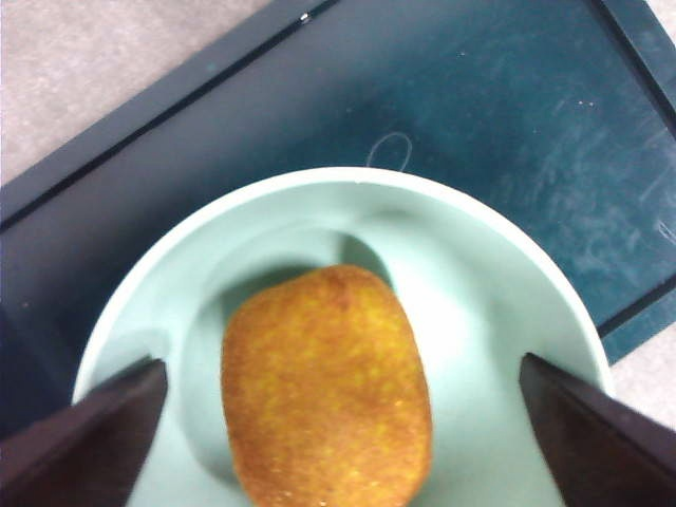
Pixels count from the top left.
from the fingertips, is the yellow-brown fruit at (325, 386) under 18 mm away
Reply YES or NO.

YES

